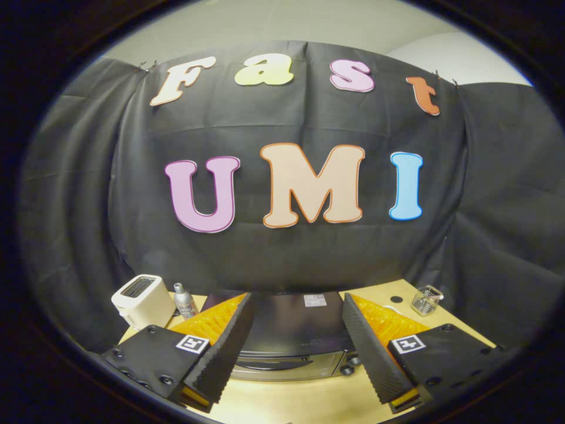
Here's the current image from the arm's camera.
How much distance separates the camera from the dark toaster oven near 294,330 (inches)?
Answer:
12.0 inches
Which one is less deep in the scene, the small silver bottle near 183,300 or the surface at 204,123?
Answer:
the small silver bottle near 183,300
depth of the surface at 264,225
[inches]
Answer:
26.5 inches
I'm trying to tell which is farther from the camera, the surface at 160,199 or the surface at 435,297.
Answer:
the surface at 160,199
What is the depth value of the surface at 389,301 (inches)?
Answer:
23.6 inches
